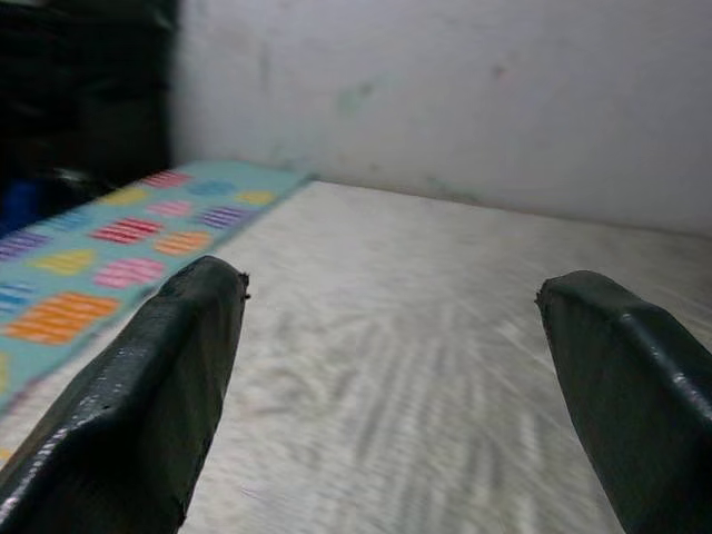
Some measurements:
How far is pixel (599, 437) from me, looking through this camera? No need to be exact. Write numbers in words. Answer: three inches
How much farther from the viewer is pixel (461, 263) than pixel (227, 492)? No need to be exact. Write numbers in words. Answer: twenty-one inches
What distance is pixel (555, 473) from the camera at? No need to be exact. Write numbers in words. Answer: twenty-two inches
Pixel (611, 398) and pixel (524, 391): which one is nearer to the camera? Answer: pixel (611, 398)
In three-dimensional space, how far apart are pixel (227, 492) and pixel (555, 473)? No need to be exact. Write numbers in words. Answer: fifteen inches
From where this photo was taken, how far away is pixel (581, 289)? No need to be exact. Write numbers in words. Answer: three inches
